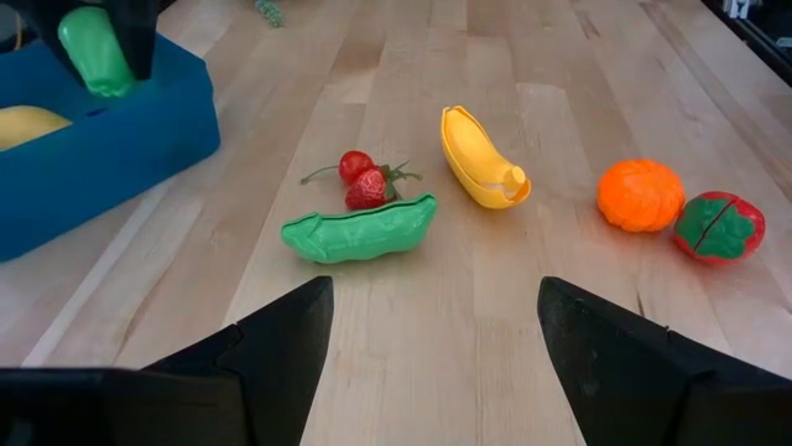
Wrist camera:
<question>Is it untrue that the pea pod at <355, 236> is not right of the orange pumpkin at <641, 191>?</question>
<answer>No.</answer>
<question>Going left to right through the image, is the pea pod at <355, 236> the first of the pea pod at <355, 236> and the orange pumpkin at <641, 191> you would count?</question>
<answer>Yes.</answer>
